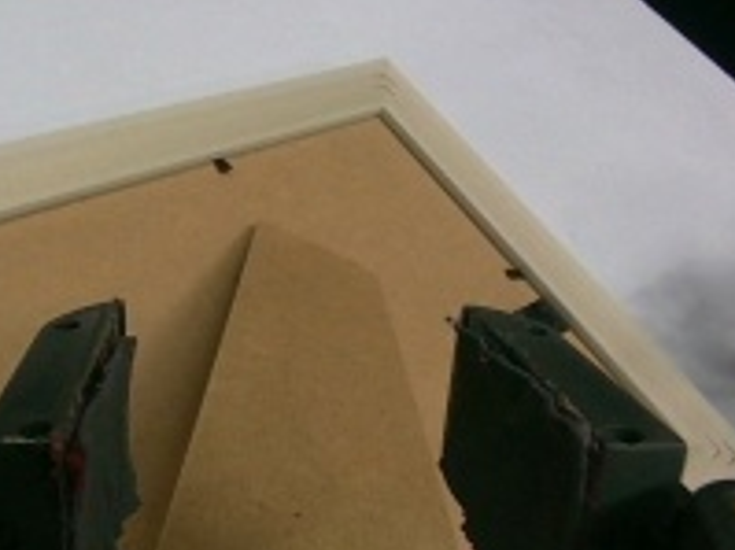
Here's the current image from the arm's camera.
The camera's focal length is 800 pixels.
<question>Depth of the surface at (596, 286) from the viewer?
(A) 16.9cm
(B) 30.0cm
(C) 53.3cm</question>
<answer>B</answer>
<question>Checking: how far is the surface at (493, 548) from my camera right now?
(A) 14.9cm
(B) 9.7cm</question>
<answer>B</answer>
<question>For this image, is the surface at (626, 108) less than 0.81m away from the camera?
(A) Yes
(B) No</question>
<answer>A</answer>
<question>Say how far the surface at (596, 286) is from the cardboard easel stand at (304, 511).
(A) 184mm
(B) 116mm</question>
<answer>A</answer>
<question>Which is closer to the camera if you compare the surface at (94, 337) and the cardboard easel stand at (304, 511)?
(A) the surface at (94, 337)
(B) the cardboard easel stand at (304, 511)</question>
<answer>A</answer>
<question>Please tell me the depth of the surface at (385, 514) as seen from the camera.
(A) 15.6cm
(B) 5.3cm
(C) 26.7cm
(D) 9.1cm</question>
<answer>A</answer>
